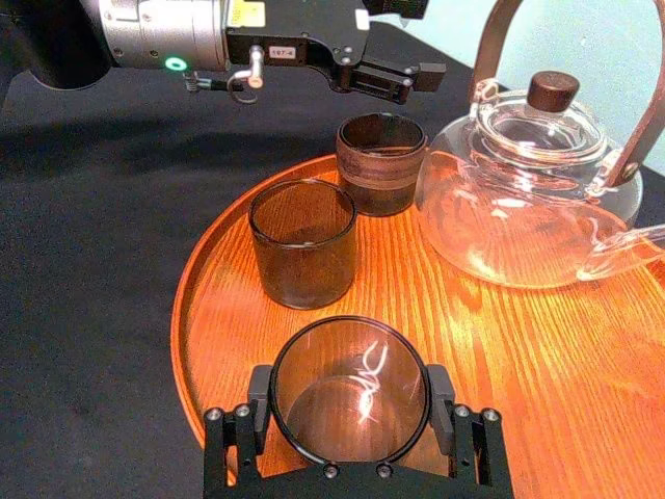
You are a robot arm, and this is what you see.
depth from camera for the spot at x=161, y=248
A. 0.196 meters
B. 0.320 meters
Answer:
B.
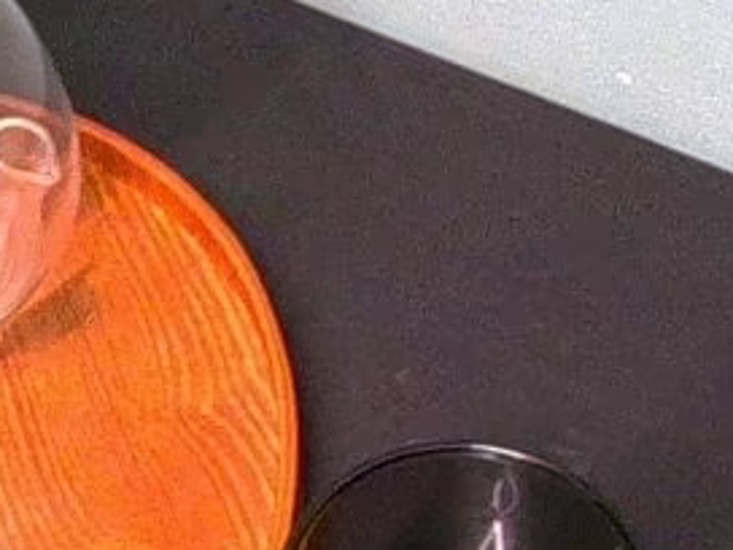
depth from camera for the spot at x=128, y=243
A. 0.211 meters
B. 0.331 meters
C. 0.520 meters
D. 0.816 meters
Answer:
B.
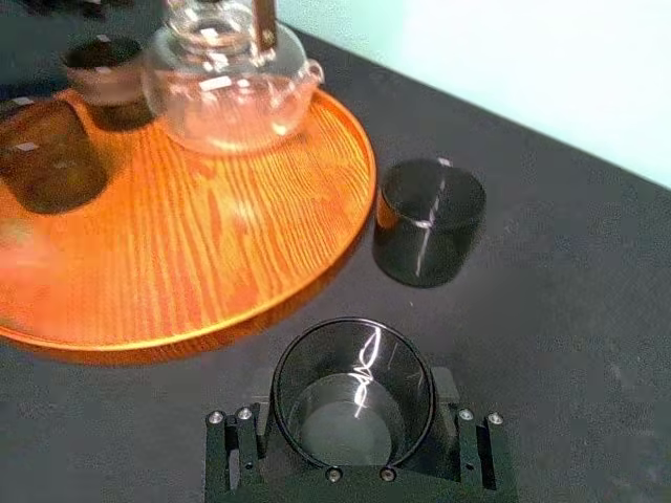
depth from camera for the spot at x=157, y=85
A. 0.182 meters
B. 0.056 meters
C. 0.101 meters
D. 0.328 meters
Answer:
D.
